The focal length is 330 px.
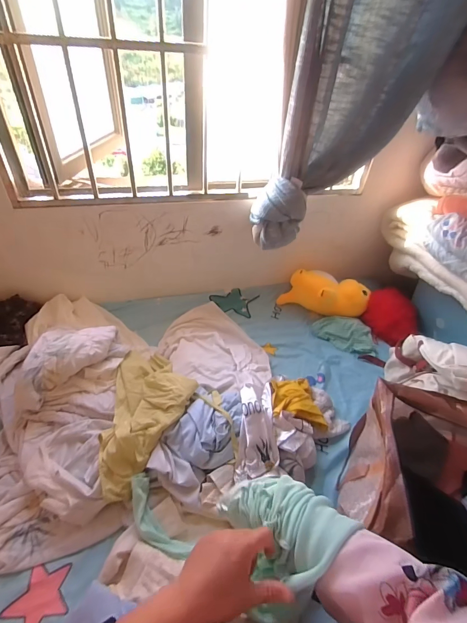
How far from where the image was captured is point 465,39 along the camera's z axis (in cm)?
86.9

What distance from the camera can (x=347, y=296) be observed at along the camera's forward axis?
4.337ft

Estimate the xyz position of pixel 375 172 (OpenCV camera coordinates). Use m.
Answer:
(0.544, -0.530, 1.278)

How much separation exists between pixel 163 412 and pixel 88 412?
0.802 feet

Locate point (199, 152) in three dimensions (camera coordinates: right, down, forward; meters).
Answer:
(-0.113, -0.533, 1.119)

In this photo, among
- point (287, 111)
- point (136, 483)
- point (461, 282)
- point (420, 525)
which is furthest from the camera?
point (461, 282)

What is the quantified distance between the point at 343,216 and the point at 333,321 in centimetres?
45.6

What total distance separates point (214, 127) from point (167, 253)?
0.476 meters

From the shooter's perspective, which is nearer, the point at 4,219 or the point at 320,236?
the point at 4,219

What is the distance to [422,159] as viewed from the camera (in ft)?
4.106

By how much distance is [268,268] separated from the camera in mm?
1458

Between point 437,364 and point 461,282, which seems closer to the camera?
point 437,364

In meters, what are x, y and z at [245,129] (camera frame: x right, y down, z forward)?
(0.040, -0.603, 1.106)

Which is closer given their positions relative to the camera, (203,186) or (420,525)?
(420,525)

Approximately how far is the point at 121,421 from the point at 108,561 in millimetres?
316

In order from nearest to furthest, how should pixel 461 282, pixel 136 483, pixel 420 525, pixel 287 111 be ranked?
pixel 420 525 < pixel 136 483 < pixel 287 111 < pixel 461 282

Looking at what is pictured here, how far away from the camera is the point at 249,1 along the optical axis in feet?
2.921

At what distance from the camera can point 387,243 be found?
4.774 ft

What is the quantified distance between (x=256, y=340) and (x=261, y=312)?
0.158 meters

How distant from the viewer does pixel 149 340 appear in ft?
4.213

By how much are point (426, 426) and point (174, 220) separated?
3.293ft

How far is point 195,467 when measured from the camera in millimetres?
884

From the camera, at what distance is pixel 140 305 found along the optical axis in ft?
4.581
